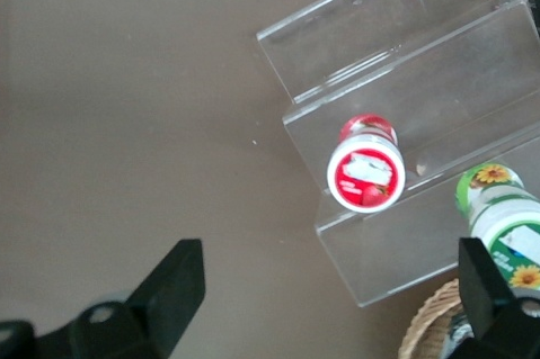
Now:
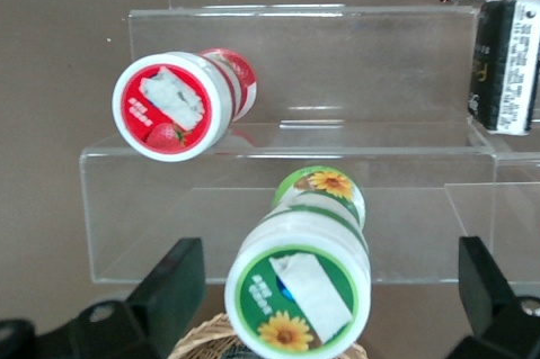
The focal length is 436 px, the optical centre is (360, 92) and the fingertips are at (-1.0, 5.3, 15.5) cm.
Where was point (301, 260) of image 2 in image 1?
[518, 231]
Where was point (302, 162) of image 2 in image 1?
[461, 169]
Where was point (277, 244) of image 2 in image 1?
[500, 228]
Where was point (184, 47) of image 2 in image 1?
[330, 128]
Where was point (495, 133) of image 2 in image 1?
out of view
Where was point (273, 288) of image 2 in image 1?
[508, 255]
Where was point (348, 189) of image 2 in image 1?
[505, 172]
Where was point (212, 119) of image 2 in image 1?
[398, 171]
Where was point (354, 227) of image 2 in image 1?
[529, 196]
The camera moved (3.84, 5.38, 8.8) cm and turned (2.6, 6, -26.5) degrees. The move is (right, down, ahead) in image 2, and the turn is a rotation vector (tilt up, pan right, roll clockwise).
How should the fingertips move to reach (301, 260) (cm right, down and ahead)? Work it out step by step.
In image 1: (518, 231)
Lens distortion: small
Corrected for the turn = (518, 231) rotated by (-2.6, -6, 26.5) degrees = (390, 295)
Disparity in x = 390 - 301 = 89 px
Pixels from centre = 390 - 360 = 30 px
Depth = (focal length * move right - pixels from centre * move ahead) / disparity = (436 * 3.84 - 30 * 8.8) / 89 = (1674.24 - 264) / 89 = 1410.24 / 89 = 15.8 cm
Right of the camera = (x - centre x) * depth / focal length = (301 - 360) * 15.8 / 436 = -2.1 cm
Down from the camera = (y - centre y) * depth / focal length = (260 - 92) * 15.8 / 436 = 6.1 cm
Offset = (right, down, depth) - fingertips = (-2.1, 6.1, 15.8) - (-1.0, 5.3, 15.5) = (-1.1, 0.8, 0.3) cm
Between the fingers? yes
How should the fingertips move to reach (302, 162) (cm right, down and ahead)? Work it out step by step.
In image 1: (461, 169)
Lens distortion: small
Corrected for the turn = (461, 169) rotated by (-2.6, -6, 26.5) degrees = (367, 214)
Disparity in x = 367 - 302 = 65 px
Pixels from centre = 367 - 360 = 7 px
Depth = (focal length * move right - pixels from centre * move ahead) / disparity = (436 * 3.84 - 7 * 8.8) / 65 = (1674.24 - 61.6) / 65 = 1612.64 / 65 = 24.8 cm
Right of the camera = (x - centre x) * depth / focal length = (302 - 360) * 24.8 / 436 = -3.3 cm
Down from the camera = (y - centre y) * depth / focal length = (162 - 92) * 24.8 / 436 = 4.0 cm
Offset = (right, down, depth) - fingertips = (-3.3, 4.0, 24.8) - (-1.0, 5.3, 15.5) = (-2.3, -1.3, 9.3) cm
Between the fingers? no
